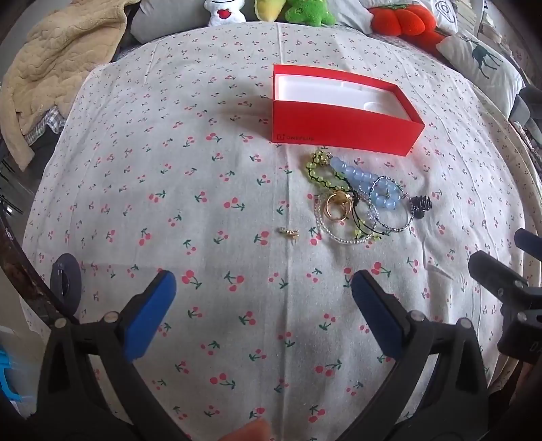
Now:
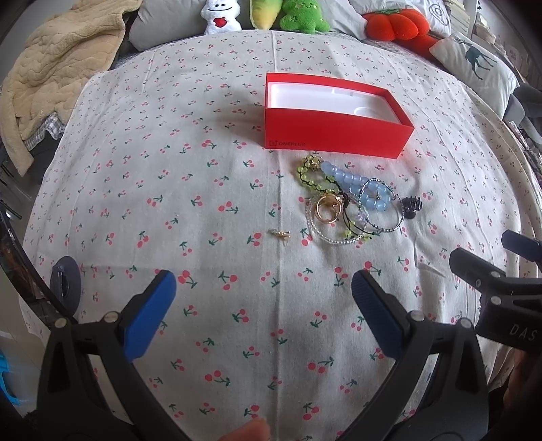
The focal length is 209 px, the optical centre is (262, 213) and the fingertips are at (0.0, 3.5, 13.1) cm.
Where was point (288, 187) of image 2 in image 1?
[297, 183]
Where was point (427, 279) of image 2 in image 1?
[435, 281]
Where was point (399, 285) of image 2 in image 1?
[408, 287]
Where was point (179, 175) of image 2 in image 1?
[182, 169]
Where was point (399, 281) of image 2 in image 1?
[408, 282]
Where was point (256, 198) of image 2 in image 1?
[263, 194]
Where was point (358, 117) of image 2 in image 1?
[367, 112]
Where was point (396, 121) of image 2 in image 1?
[405, 118]
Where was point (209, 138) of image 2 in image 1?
[214, 131]
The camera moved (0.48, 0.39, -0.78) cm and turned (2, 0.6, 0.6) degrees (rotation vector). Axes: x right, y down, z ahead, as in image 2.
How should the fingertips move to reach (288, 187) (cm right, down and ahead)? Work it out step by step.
Match in image 1: (297, 183)
Lens distortion: small
Without the rotation = (297, 183) rotated by (-2, -0.6, -0.6) degrees = (294, 190)
Parallax in x = 294 - 288 = 6 px, too small to triangulate
Depth by eye: about 20.6 cm
Right of the camera = (x - centre x) * depth / focal length = (288 - 262) * 20.6 / 209 = 2.6 cm
Down from the camera = (y - centre y) * depth / focal length = (187 - 213) * 20.6 / 209 = -2.6 cm
From the fingertips = (right, down, depth) - fingertips = (2.6, -2.6, 20.6) - (0.0, 3.5, 13.1) = (2.6, -6.1, 7.5) cm
Would closing now pinch that exact spot? no
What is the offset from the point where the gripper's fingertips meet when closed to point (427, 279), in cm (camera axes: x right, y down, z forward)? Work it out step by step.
Match in image 1: (435, 281)
Lens distortion: too large to triangulate
Depth by eye: about 14.4 cm
Right of the camera: about 15.6 cm
Down from the camera: about 6.2 cm
From the fingertips = (right, down, depth) - fingertips = (15.6, 6.2, 14.4) - (0.0, 3.5, 13.1) = (15.6, 2.7, 1.3) cm
Would closing now pinch that exact spot? no
